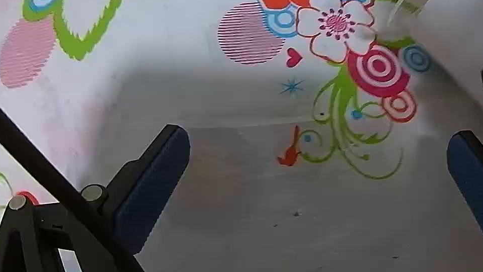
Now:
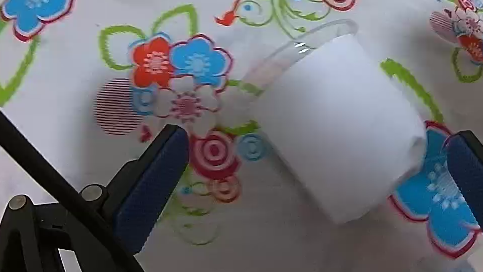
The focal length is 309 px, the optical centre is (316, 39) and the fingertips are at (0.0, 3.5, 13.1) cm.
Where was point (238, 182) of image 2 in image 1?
[412, 97]
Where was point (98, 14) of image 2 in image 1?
out of view
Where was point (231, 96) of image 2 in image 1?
[380, 11]
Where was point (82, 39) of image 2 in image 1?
out of view
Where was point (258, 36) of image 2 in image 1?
out of view
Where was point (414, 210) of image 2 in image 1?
out of view
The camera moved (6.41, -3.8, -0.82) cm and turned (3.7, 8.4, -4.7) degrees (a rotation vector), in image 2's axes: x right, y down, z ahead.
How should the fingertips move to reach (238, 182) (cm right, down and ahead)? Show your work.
Same point in image 1: (412, 97)
Lens distortion: too large to triangulate
Depth ≈ 15.0 cm
Right of the camera ≈ -4.2 cm
Down from the camera ≈ 7.7 cm
From the fingertips = (right, down, depth) − fingertips = (-4.2, 7.7, 15.0) − (0.0, 3.5, 13.1) = (-4.2, 4.2, 1.9) cm
Between the fingers? no
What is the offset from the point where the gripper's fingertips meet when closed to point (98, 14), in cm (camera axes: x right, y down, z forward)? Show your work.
Same point in image 1: out of view, so can't triangulate
Depth ≈ 18.8 cm
Right of the camera ≈ -16.3 cm
Down from the camera ≈ -1.8 cm
From the fingertips = (right, down, depth) − fingertips = (-16.3, -1.8, 18.8) − (0.0, 3.5, 13.1) = (-16.3, -5.3, 5.7) cm
Between the fingers? no
